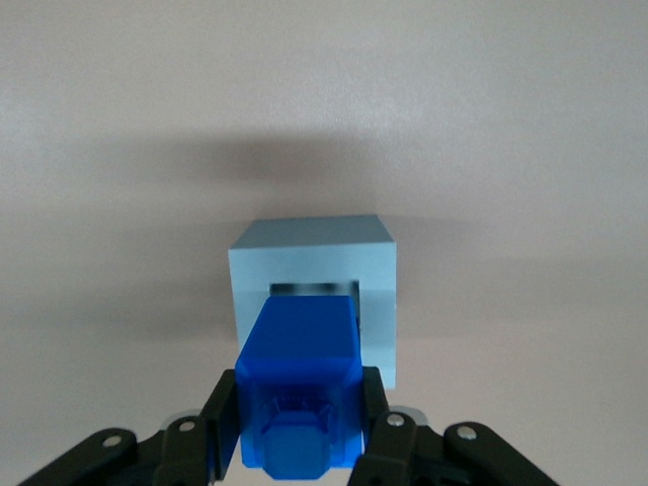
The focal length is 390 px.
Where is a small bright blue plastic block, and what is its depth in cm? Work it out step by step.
Pixel: (300, 363)
Opposite edges: (238, 387), (360, 387)
Size in pixels = 360 - 238 = 122 px
True size ≈ 4.2 cm
Distance = focal length · true size / size in pixels = 390 · 4.2 / 122 = 13.4 cm
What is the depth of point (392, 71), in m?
0.262
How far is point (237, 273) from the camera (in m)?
0.211
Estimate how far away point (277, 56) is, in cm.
25.9
